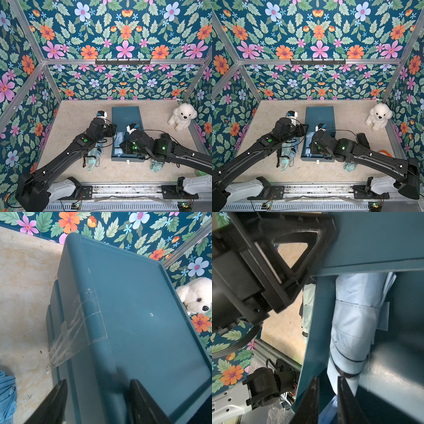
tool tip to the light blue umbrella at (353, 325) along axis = 1.4 in
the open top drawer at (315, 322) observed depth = 5.4 in
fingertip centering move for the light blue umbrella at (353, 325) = right: 1.1 in, up: 1.2 in
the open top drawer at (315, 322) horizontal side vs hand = left
